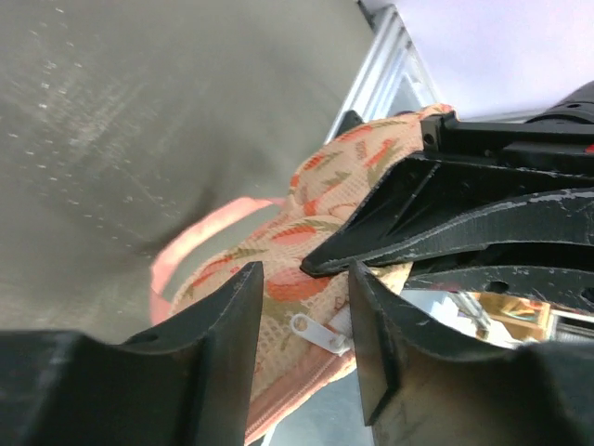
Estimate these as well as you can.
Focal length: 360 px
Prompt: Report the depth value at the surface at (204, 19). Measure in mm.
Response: 367mm

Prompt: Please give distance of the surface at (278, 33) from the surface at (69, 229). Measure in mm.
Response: 318mm

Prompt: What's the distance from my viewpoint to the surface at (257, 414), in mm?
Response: 130mm

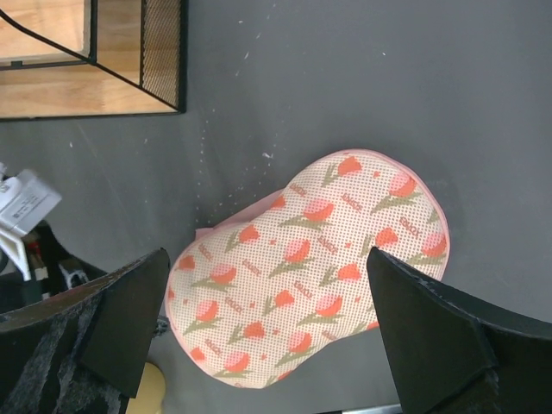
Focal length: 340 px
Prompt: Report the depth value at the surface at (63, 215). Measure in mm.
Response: 461mm

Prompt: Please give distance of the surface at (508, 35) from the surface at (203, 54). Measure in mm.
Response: 339mm

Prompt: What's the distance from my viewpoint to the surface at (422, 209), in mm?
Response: 321mm

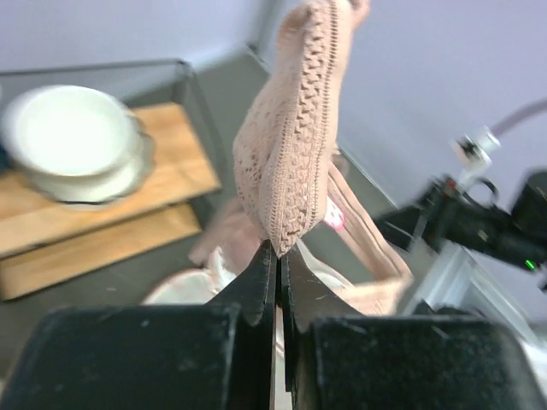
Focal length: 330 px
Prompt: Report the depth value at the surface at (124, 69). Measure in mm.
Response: 660mm

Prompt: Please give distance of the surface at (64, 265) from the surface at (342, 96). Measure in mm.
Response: 674mm

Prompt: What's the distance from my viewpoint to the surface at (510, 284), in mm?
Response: 816mm

